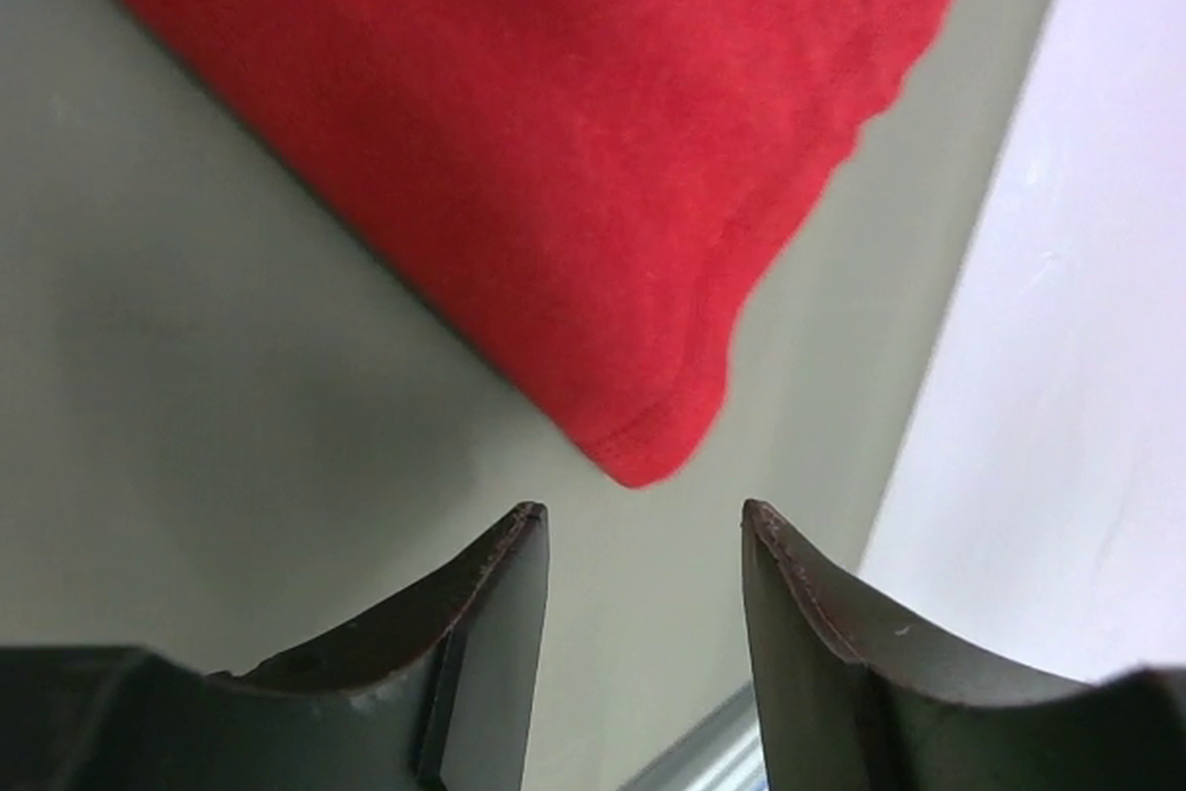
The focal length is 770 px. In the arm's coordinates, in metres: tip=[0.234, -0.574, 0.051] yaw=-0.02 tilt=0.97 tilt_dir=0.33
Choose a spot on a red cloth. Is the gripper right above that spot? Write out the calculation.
Red cloth: at (580, 139)
Spot straight below the gripper: (519, 455)
Offset right in the image ≈ 0.018 m
Offset up in the image ≈ 0.063 m
Image right, in the arm's axes = (cos(yaw), sin(yaw)) = (cos(-0.02), sin(-0.02)) = (1.000, -0.020)
Image up, in the arm's axes = (-sin(yaw), cos(yaw)) = (0.020, 1.000)
Move = offset right * image right + offset up * image up = 0.018 * (1.000, -0.020) + 0.063 * (0.020, 1.000) = (0.019, 0.063) m
New position = tip + move = (0.234, -0.574) + (0.019, 0.063) = (0.253, -0.511) m
Length of the move = sqrt(0.019^2 + 0.063^2) = 0.066 m
Lined up (within 0.02 m)? 0.066 >= 0.02, so no
